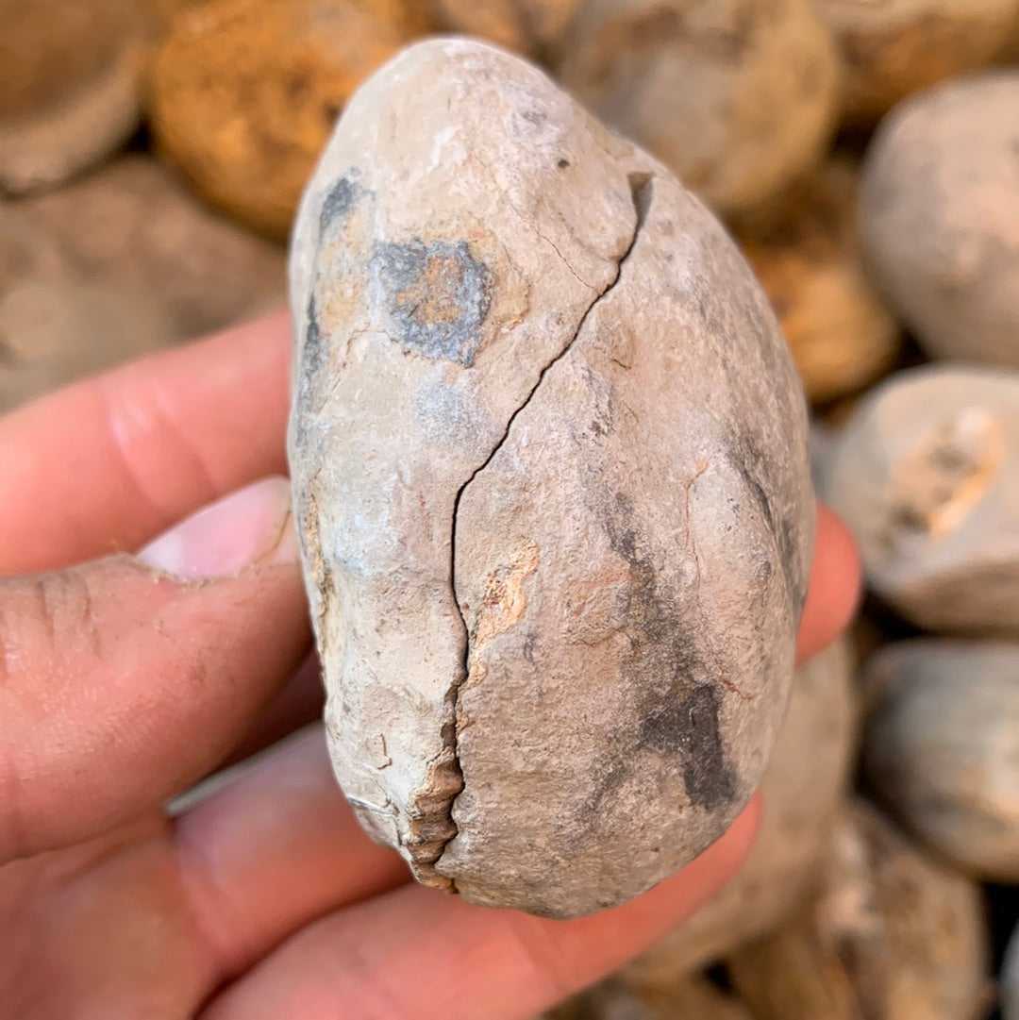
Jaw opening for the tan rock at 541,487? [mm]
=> 51 millimetres
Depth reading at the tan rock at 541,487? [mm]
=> 144 millimetres
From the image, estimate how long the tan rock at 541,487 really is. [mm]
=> 88 millimetres
